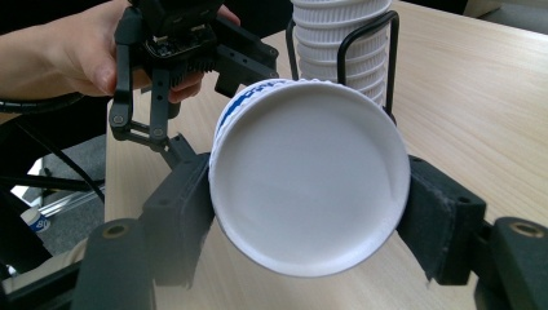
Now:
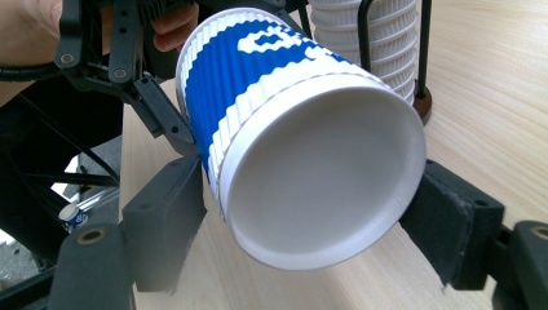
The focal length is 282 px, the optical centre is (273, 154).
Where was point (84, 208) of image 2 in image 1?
[47, 213]
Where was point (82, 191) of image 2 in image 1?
[44, 195]
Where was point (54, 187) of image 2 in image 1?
[14, 190]
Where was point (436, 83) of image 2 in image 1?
[400, 111]
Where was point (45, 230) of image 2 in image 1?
[15, 235]
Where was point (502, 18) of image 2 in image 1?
[455, 59]
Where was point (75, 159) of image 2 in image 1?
[39, 161]
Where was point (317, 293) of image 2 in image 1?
[294, 292]
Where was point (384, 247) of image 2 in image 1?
hidden
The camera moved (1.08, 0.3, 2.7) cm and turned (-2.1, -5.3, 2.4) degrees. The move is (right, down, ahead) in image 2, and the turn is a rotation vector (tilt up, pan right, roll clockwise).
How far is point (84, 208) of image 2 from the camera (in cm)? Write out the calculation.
In image 1: (47, 213)
Lens distortion: small
With the camera's turn undone = (47, 213) rotated by (2.1, 5.3, -2.4) degrees = (91, 207)
Parallax in x = 91 − 84 = 7 px, too small to triangulate
Depth ≈ 127.8 cm
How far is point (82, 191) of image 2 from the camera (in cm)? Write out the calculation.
In image 1: (44, 195)
Lens distortion: small
With the camera's turn undone = (44, 195) rotated by (2.1, 5.3, -2.4) degrees = (87, 190)
Parallax in x = 87 − 82 = 5 px, too small to triangulate
Depth ≈ 138.0 cm
